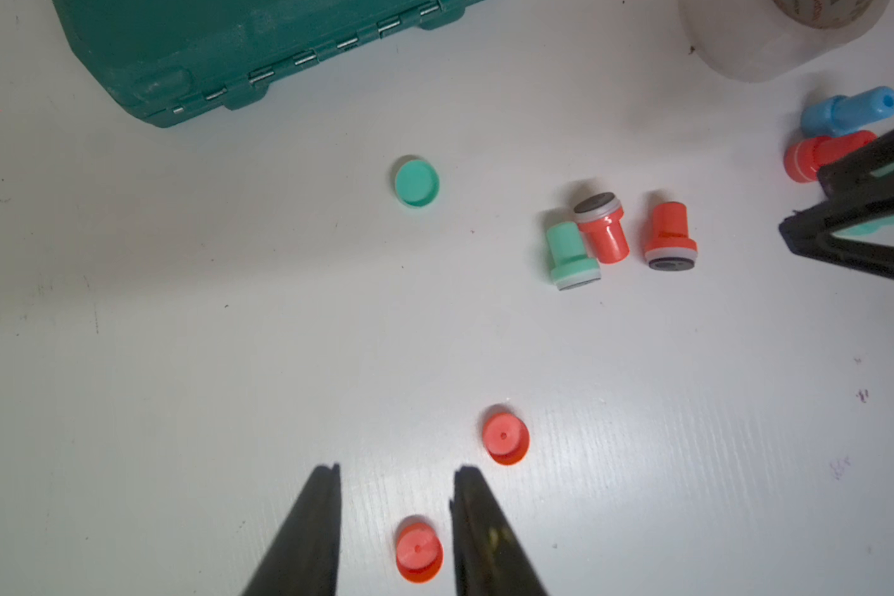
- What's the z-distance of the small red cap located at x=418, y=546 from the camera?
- 9.4 inches
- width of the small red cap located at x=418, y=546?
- 1.0 inches
